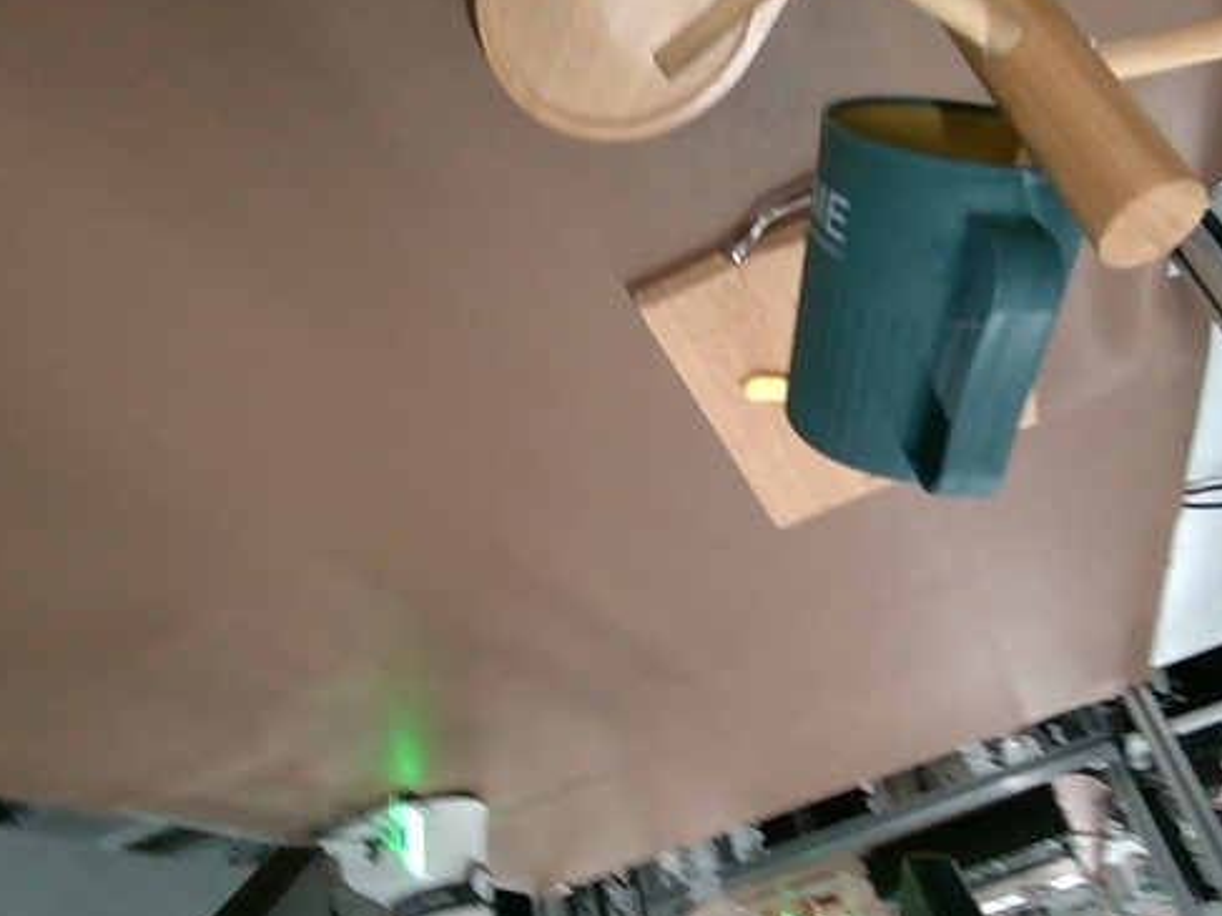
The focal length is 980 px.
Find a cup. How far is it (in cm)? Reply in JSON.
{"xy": [939, 252], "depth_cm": 25.0}
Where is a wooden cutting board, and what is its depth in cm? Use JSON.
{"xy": [723, 317], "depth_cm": 61.2}
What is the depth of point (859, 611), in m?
1.110
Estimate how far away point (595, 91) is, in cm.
46.5
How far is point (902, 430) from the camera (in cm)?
28.5
